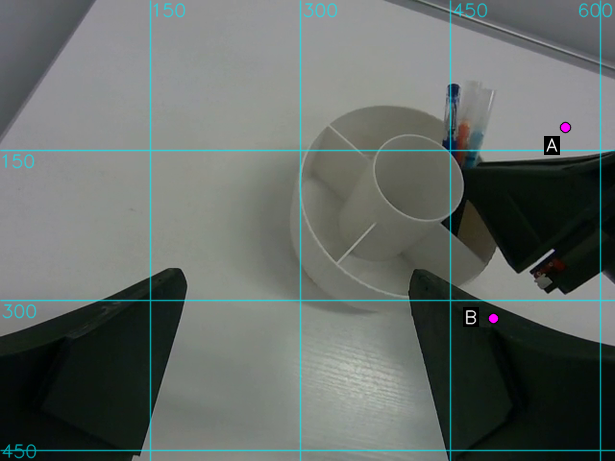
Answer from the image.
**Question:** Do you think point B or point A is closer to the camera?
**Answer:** point B

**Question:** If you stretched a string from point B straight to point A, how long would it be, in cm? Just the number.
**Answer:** 45.3

